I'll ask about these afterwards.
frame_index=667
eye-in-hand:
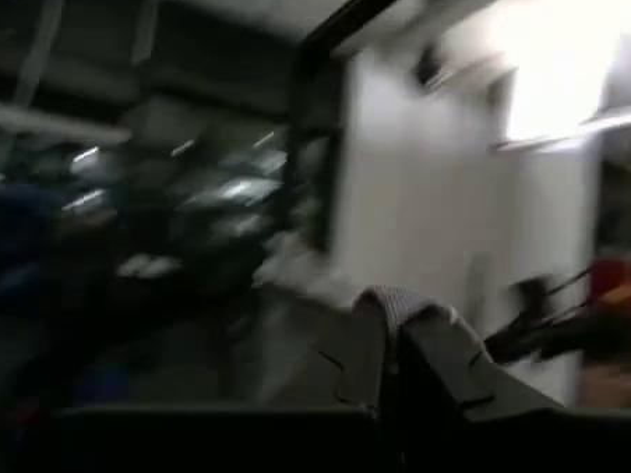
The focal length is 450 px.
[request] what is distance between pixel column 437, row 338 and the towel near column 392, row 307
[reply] The distance is about 1.7 cm.
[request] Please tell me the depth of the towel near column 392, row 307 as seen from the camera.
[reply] 9.3 cm, roughly.
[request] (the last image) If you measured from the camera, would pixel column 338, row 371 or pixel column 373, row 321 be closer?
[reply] Pixel column 338, row 371 is nearer.
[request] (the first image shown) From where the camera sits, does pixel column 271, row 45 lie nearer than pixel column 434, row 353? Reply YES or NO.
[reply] NO.
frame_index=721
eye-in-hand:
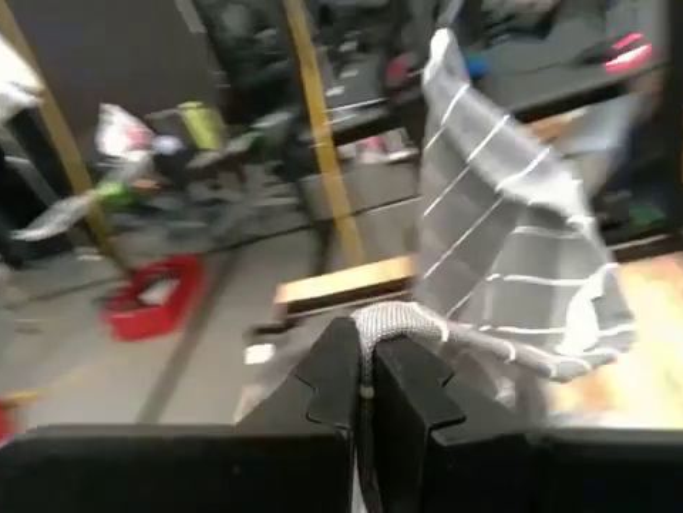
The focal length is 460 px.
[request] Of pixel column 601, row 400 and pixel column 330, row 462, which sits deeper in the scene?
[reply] The more distant is pixel column 601, row 400.
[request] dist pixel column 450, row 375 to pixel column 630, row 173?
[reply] 93.9 cm
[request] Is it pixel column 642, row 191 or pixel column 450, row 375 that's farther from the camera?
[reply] Pixel column 642, row 191 is deeper.
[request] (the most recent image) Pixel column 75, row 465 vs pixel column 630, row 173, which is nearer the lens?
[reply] That would be pixel column 75, row 465.
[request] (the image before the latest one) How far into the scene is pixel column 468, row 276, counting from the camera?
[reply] Its depth is about 301.2 cm.
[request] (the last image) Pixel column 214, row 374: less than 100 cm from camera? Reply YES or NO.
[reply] NO.
